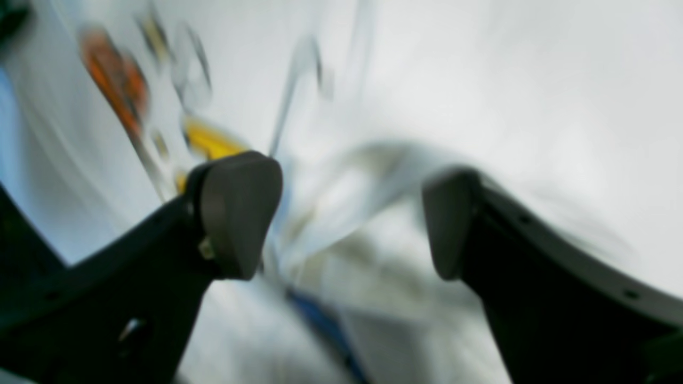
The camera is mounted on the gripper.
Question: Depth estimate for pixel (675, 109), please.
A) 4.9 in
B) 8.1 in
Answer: A) 4.9 in

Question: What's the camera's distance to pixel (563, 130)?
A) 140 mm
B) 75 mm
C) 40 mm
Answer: A) 140 mm

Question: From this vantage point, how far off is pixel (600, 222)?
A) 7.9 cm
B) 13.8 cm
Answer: B) 13.8 cm

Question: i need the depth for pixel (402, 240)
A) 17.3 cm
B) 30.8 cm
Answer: A) 17.3 cm

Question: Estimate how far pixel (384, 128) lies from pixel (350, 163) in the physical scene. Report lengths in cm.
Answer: 2.9 cm.

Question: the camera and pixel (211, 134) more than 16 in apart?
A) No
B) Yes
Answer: A) No

